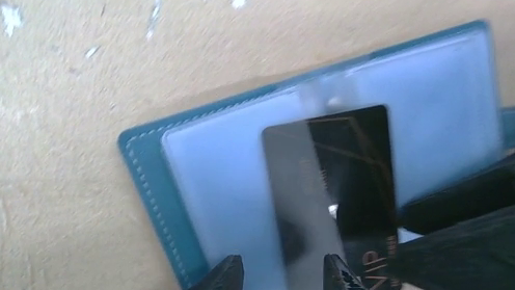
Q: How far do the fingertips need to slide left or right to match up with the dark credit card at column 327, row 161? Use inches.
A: Right: 0.7 inches.
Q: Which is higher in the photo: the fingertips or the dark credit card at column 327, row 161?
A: The dark credit card at column 327, row 161.
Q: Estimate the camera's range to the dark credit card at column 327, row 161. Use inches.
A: 6.2 inches.
